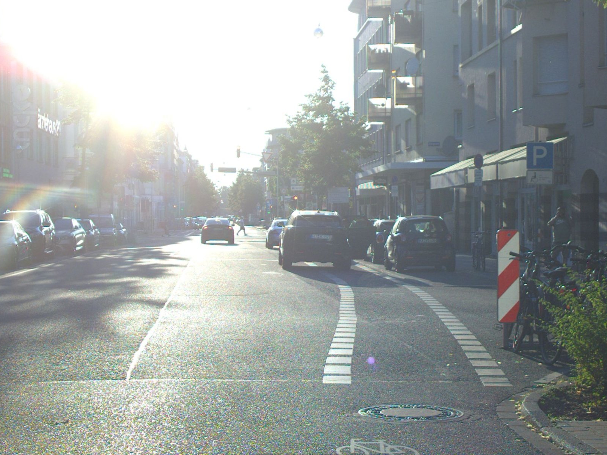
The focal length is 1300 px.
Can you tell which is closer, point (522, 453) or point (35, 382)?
point (522, 453)

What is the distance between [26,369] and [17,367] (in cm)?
28

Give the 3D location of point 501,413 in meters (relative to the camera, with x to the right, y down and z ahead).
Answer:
(1.52, 1.42, 10.01)

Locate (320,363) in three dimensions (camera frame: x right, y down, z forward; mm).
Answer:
(172, 1353, 13011)

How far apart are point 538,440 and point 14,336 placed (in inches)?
328

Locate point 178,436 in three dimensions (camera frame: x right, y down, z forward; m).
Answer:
(-0.86, 1.42, 8.90)

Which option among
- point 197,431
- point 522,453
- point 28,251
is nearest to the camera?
point 522,453

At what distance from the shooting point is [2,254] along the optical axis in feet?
108

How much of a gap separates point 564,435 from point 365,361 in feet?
14.7

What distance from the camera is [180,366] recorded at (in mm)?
12539

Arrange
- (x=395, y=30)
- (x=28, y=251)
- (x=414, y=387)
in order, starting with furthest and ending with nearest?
(x=395, y=30) → (x=28, y=251) → (x=414, y=387)

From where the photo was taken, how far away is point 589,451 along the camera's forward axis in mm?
8278

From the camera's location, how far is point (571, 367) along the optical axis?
42.5ft

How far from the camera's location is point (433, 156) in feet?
205

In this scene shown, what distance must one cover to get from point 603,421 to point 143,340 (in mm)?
6675

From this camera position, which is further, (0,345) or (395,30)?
(395,30)

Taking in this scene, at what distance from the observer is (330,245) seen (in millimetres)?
35855

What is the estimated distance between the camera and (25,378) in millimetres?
11779

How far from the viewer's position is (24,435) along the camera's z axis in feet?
29.3

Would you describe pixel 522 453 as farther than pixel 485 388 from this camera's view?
No

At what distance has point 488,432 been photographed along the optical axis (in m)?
9.14

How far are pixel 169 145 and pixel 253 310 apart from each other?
44454 millimetres

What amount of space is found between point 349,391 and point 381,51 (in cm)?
6422
